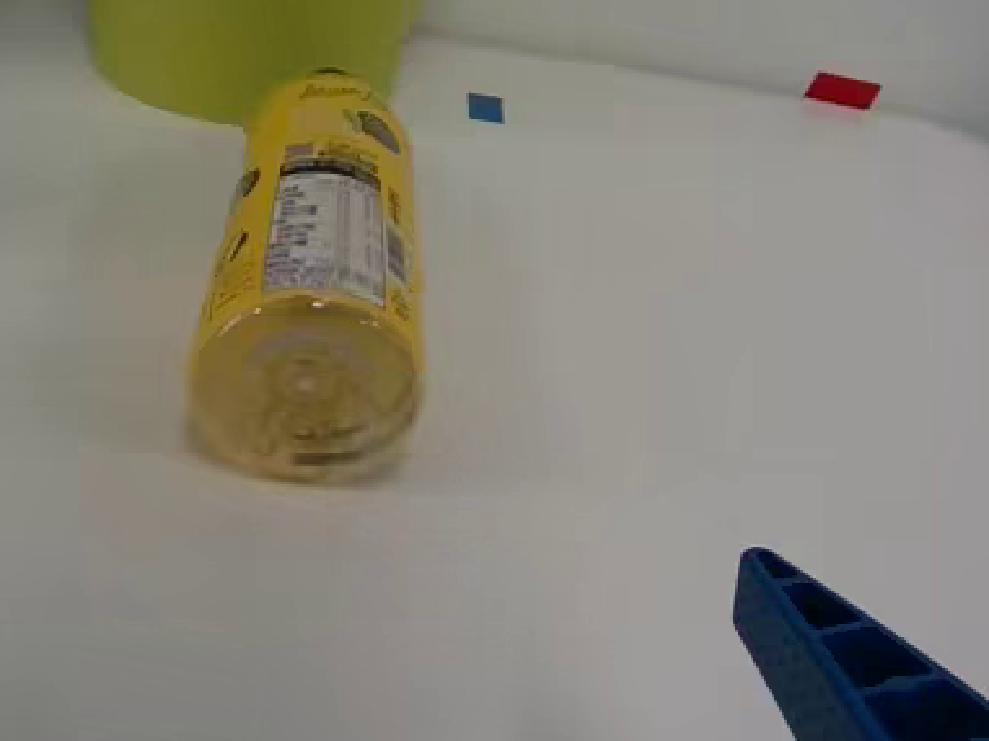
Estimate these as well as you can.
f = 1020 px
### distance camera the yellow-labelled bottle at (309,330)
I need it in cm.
25.7 centimetres.

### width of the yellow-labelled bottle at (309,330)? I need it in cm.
5.7 centimetres.

